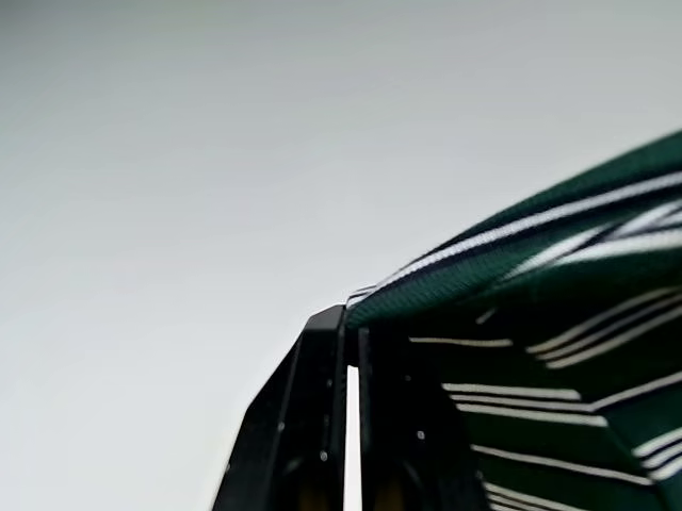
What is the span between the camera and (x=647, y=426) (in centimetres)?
14.7

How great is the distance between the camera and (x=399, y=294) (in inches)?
3.08

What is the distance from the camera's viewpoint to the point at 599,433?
0.487ft

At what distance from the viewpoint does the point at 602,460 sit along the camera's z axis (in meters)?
0.149

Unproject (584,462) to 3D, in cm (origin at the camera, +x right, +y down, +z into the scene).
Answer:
(11.2, 8.7, 15.0)

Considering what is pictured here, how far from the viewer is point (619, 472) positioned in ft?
0.486

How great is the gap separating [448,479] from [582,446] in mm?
146

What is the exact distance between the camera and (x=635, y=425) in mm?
147

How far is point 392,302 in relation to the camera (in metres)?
0.078

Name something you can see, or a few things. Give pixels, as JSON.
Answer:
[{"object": "T-shirt", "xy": [553, 352]}]

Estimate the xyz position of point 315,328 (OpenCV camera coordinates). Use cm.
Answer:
(-0.6, 1.2, 7.5)

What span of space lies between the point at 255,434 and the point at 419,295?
1.80 inches

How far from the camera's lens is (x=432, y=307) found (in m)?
0.077
